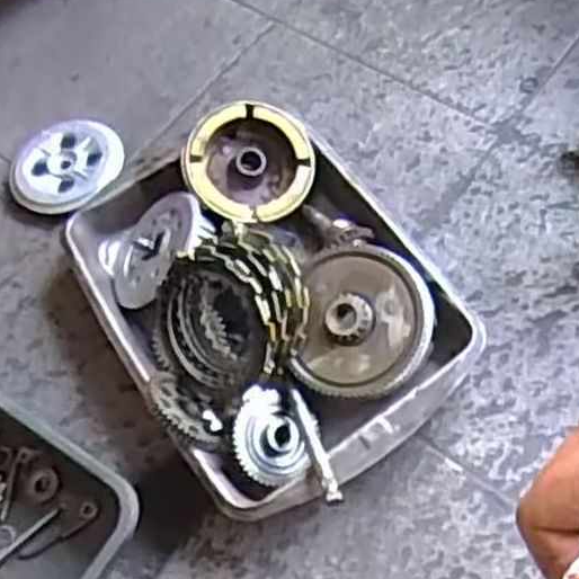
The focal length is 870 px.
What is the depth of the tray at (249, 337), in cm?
73.9
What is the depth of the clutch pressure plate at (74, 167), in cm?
87.8
